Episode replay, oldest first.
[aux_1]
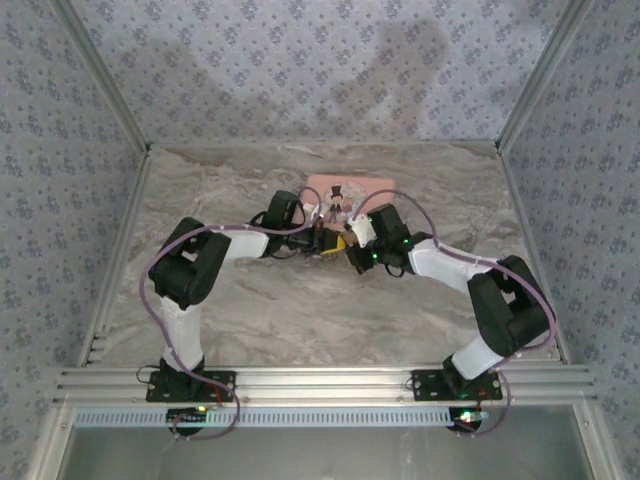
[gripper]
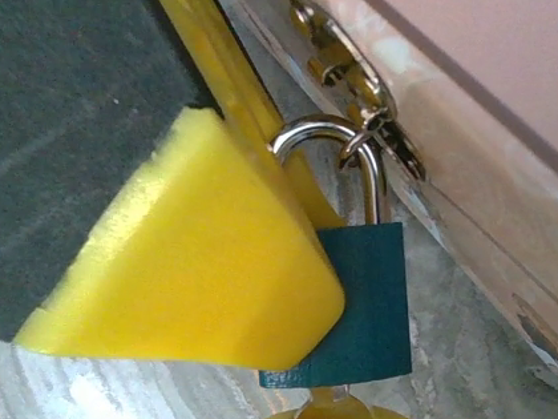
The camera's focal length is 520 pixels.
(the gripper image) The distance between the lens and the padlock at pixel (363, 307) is 0.079 m.
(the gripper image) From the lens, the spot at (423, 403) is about 0.138 m away.
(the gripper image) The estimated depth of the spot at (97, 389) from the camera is 0.169 m.
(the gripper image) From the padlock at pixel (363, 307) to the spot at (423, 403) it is 0.075 m.
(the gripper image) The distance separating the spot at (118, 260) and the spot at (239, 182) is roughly 0.015 m.
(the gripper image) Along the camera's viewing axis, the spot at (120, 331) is 0.061 m out.
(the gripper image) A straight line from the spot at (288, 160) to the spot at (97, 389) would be 0.127 m long.
